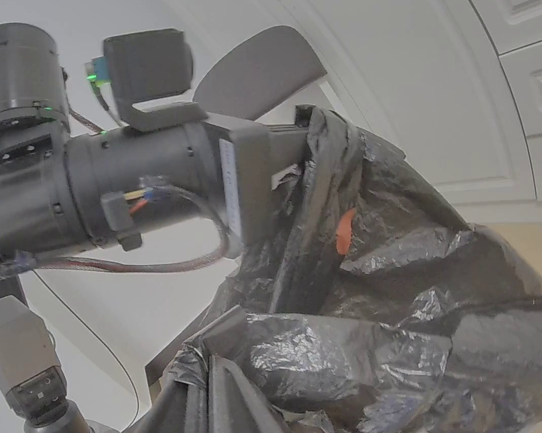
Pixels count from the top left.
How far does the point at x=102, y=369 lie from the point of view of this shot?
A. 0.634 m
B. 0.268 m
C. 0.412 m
A
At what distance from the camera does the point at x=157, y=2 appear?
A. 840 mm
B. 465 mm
A
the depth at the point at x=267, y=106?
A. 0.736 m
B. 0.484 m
A
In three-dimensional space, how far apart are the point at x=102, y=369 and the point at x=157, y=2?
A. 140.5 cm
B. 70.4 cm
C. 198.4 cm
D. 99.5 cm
A
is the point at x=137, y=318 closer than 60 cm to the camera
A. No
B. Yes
A
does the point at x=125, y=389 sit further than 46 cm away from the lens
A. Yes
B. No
A
